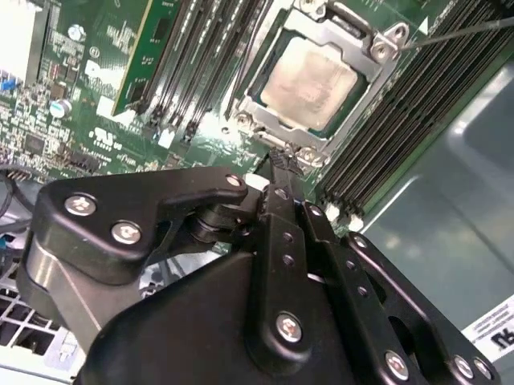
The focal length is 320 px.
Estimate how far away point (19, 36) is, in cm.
15.9
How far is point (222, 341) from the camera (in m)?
0.06
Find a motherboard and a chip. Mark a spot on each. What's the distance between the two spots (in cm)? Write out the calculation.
Motherboard: pixel (159, 96), depth: about 18.0 cm
Chip: pixel (309, 84), depth: about 17.4 cm
Difference across the image: about 8.4 cm
Depth difference = 18.0 - 17.4 = 0.6 cm
Distance = sqrt(difference across the image^2 + depth difference^2) = sqrt(8.4^2 + 0.6^2) = 8.4 cm
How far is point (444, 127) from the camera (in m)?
0.20
